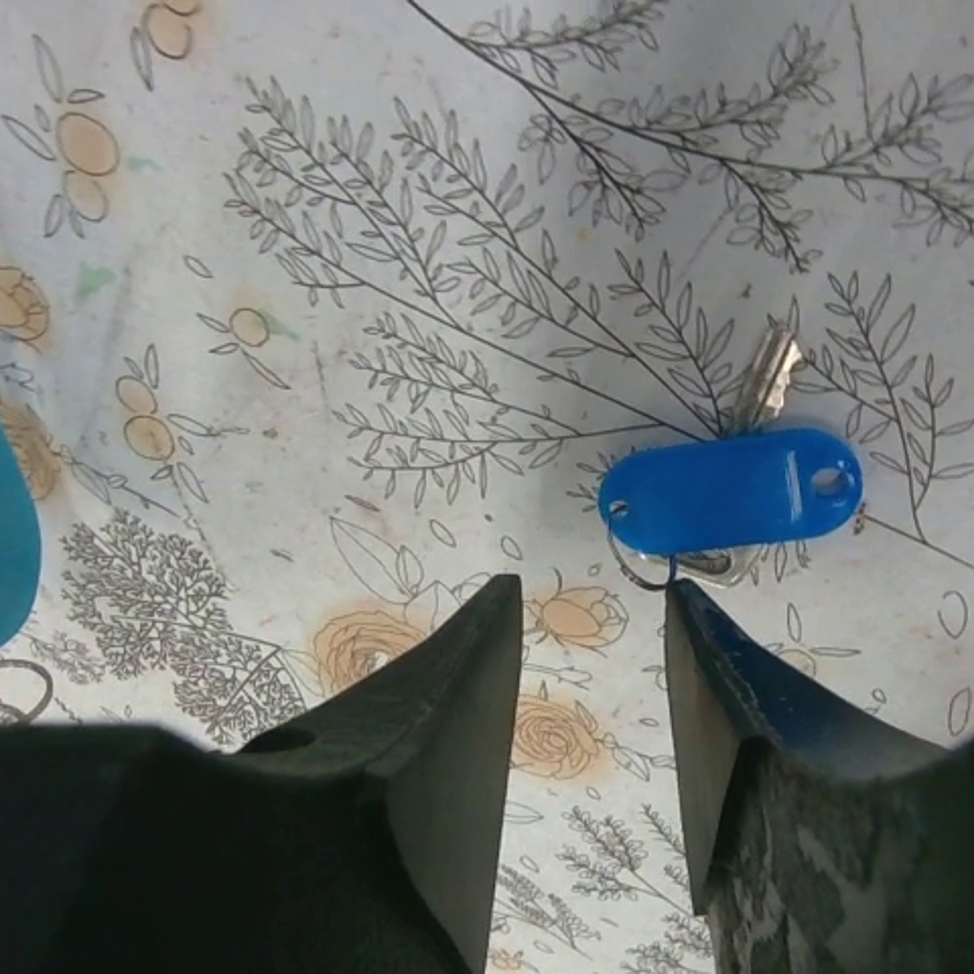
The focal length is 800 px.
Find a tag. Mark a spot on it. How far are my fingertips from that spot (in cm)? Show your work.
Where the fingertips would meet: at (592, 595), depth ≈ 14.9 cm
Tag: at (784, 485), depth ≈ 14.3 cm
Ahead = object depth - fingertip depth = 14.3 - 14.9 = -0.6 cm
Right of the fingertips ≈ 3.5 cm
Down from the fingertips ≈ -2.0 cm
Distance = sqrt(ahead^2 + right^2 + down^2) = sqrt((-0.6)^2 + 3.5^2 + (-2.0)^2) = 4.1 cm
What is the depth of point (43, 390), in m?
0.177
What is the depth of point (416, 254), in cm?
14.4
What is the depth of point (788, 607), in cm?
16.1
